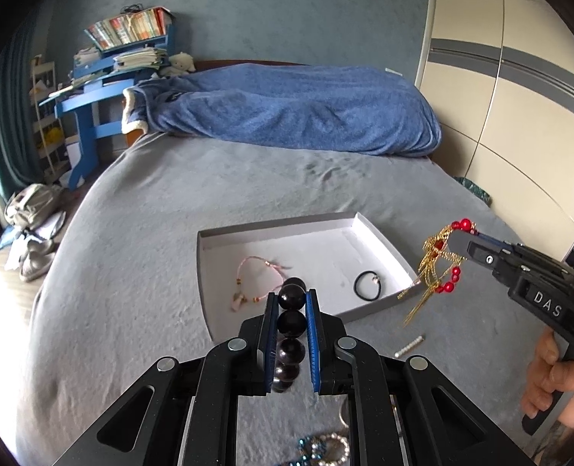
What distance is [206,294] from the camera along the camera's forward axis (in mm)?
277

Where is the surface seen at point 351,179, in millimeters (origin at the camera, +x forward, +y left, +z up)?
(642, -182, 154)

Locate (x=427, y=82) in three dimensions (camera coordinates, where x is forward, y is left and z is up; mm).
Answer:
(1402, -1159, 1287)

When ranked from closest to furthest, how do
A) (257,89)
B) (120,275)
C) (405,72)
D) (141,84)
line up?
(120,275) < (141,84) < (257,89) < (405,72)

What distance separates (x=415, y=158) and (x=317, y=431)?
110.8 centimetres

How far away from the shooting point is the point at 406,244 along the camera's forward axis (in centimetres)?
42.9

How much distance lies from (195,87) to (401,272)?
1140 mm

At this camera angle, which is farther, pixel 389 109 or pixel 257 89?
pixel 257 89

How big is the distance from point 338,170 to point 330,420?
0.643 metres

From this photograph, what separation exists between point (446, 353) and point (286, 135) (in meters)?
0.853

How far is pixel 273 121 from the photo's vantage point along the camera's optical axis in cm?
83.0

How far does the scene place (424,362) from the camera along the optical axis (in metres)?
0.061

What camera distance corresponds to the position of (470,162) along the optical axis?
1.164m

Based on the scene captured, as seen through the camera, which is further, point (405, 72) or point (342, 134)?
point (405, 72)

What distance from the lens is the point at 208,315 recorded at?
24.7 centimetres

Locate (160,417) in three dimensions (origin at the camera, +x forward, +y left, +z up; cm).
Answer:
(4.1, 3.5, -4.9)

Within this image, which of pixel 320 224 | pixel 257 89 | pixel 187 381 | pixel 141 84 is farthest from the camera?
pixel 257 89

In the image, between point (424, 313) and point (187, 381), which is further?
point (424, 313)

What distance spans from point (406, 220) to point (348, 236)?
0.189 metres

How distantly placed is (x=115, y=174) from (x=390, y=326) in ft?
2.237

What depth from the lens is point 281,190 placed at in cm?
53.3

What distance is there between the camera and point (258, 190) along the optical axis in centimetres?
52.5

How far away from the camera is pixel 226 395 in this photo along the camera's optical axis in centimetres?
5.3
